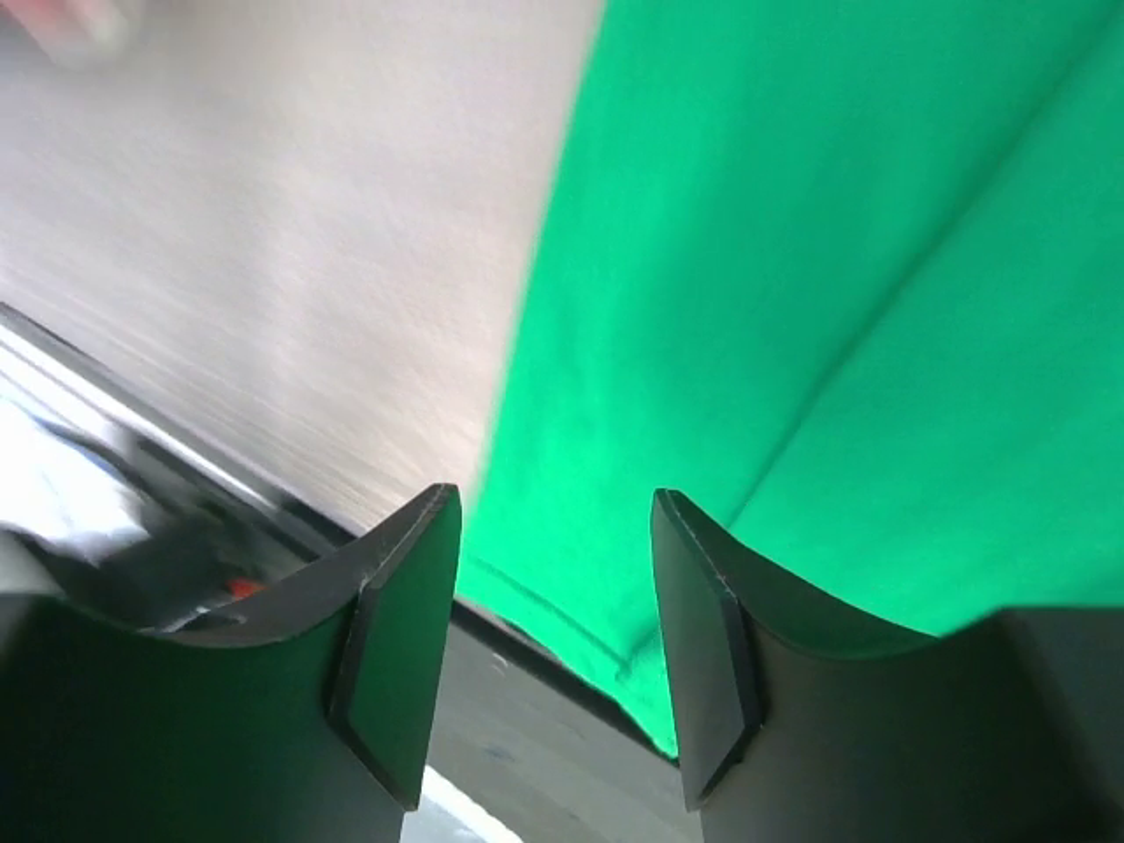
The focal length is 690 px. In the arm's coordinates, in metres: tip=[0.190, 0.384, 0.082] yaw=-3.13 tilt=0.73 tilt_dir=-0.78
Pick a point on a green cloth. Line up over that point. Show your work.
Green cloth: at (826, 294)
Spot straight below the gripper: (669, 415)
Gap right in the picture ≈ 0.038 m
Gap up in the picture ≈ 0.041 m
Picture right, in the arm's axes = (cos(yaw), sin(yaw)) = (cos(-3.13), sin(-3.13)) = (-1.000, -0.012)
Picture up, in the arm's axes = (-sin(yaw), cos(yaw)) = (0.012, -1.000)
Move = gap right × picture right + gap up × picture up = 0.038 × (-1.000, -0.012) + 0.041 × (0.012, -1.000) = (-0.038, -0.041) m
Goal = tip + move = (0.190, 0.384) + (-0.038, -0.041) = (0.152, 0.343) m
Length of the move = √((-0.038)² + (-0.041)²) = 0.056 m
Lined up before moving (within 0.02 m)? 0.056 ≥ 0.02, so no
